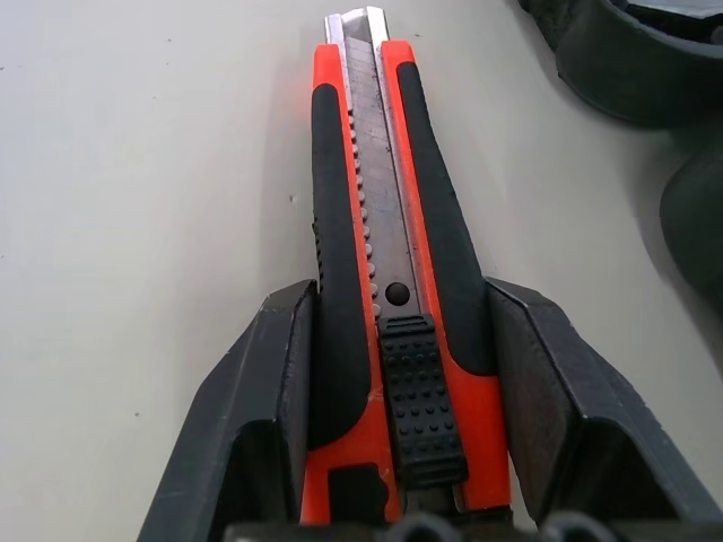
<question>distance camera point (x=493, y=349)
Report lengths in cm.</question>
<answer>8.7</answer>
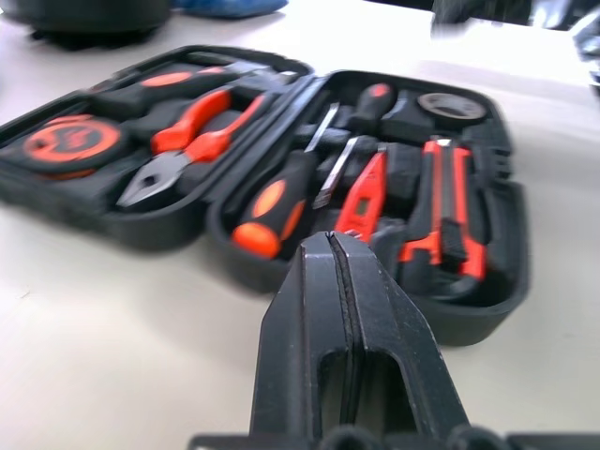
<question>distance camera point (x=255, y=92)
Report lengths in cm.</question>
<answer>28.3</answer>
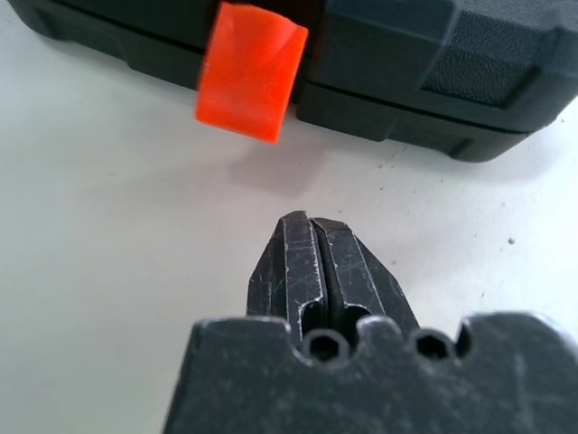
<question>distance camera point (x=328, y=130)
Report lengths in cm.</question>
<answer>14.7</answer>
